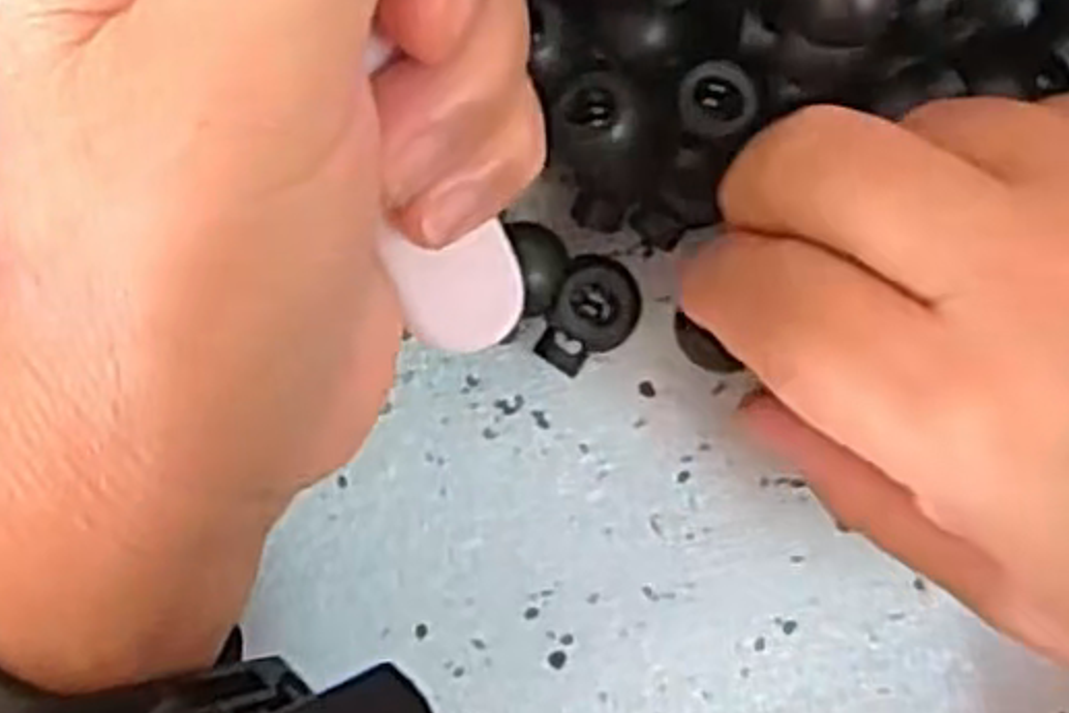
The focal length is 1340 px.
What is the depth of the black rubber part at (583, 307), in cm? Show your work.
Edge pixels: (578, 255), (578, 372)
Physical size ≈ 2.2 cm
Size in pixels = 372 − 255 = 117 px
Distance = focal length × physical size / size in pixels = 1340 × 2.2 / 117 = 25.2 cm
